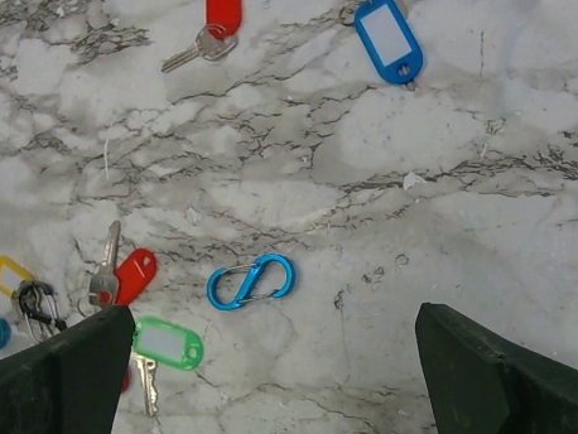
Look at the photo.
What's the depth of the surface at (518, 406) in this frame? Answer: 3.2 inches.
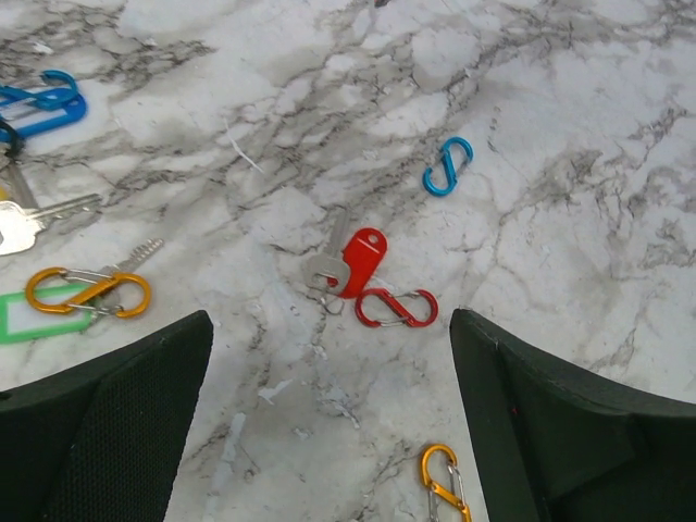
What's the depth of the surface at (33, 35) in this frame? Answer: 9.1 inches.
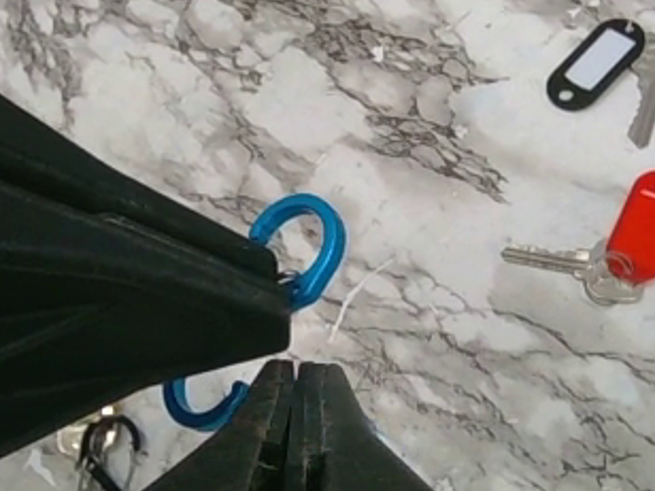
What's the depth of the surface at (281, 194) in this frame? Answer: 13.9 inches.
